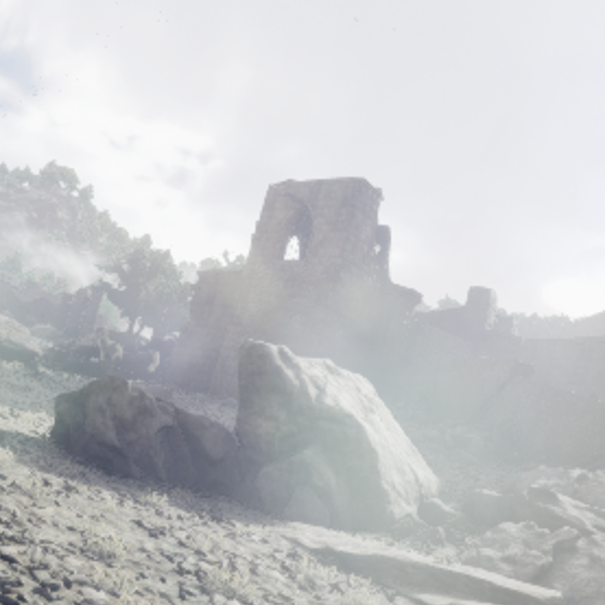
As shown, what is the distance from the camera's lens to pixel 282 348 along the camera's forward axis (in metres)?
14.8

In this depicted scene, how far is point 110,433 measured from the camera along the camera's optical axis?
1272 cm

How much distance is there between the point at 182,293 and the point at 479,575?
214 feet

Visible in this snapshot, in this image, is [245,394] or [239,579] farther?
[245,394]

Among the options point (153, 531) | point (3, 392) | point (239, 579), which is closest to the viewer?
point (239, 579)

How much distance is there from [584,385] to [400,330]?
887 cm

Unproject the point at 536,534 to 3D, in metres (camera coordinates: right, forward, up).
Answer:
(3.98, 12.02, -4.00)

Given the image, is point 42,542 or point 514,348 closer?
point 42,542

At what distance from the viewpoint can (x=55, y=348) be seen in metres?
45.6

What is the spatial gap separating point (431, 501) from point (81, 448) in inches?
296

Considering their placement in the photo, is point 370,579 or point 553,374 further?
point 553,374

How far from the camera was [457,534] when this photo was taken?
14.0 metres

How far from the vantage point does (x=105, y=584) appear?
17.6 ft

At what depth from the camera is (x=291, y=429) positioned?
1412 centimetres

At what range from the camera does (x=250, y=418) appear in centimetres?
1418

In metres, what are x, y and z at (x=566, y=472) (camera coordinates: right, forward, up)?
(6.20, 16.59, -4.06)

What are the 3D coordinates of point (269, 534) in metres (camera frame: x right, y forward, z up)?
(-0.54, 11.07, -3.73)

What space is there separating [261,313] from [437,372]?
9395 millimetres

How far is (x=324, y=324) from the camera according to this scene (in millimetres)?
31331

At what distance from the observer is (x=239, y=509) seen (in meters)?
12.5

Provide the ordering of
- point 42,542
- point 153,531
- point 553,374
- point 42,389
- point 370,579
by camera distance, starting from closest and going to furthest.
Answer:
point 42,542 → point 153,531 → point 370,579 → point 42,389 → point 553,374

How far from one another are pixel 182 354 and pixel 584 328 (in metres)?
45.0

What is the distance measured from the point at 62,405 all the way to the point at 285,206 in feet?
75.5
